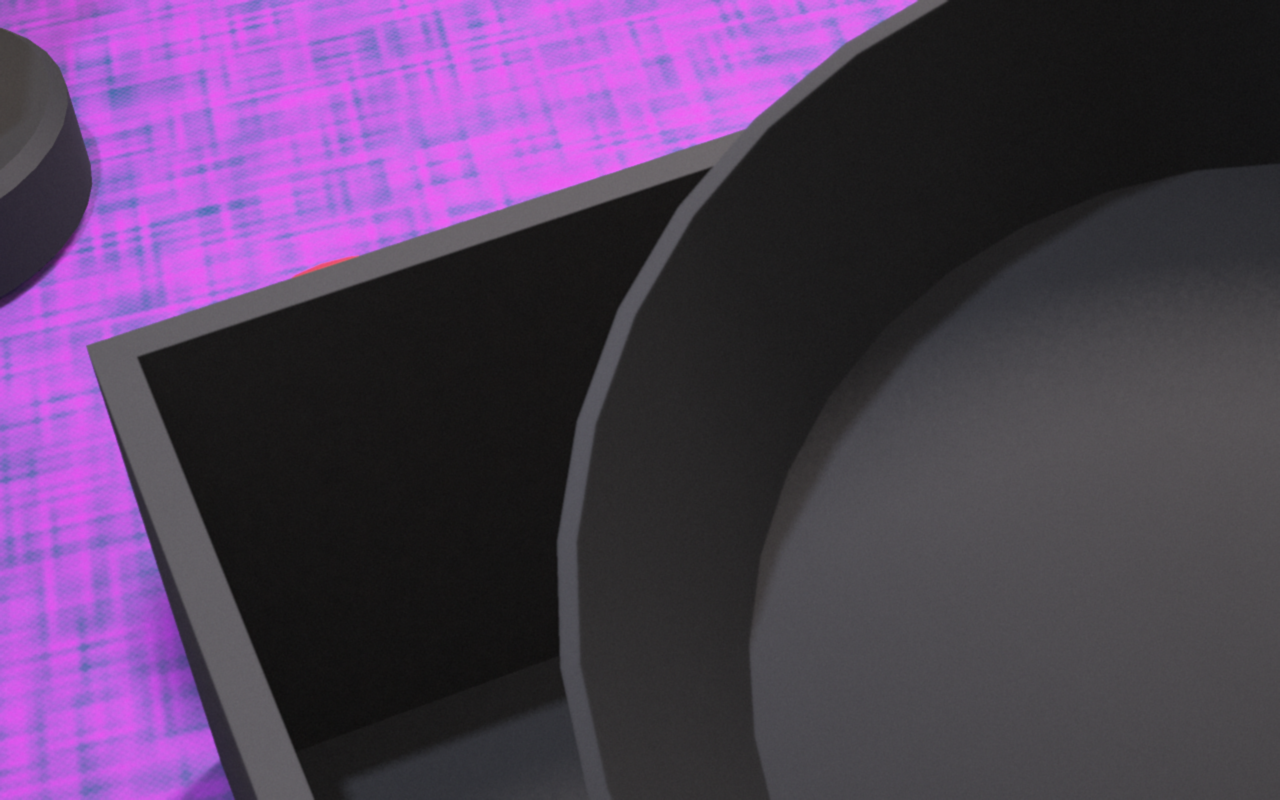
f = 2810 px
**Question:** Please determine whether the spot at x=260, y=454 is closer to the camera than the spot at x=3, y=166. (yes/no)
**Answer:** yes

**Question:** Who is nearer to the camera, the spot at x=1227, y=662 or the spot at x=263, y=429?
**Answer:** spot at x=1227, y=662

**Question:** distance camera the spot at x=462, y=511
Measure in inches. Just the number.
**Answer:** 22.9

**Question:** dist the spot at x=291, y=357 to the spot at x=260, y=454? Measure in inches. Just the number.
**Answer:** 0.9

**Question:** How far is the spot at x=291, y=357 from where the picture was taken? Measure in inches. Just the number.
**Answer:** 21.3

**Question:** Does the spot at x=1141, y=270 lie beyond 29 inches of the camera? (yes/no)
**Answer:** no

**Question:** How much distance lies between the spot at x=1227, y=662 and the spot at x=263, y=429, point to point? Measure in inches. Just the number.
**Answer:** 7.7

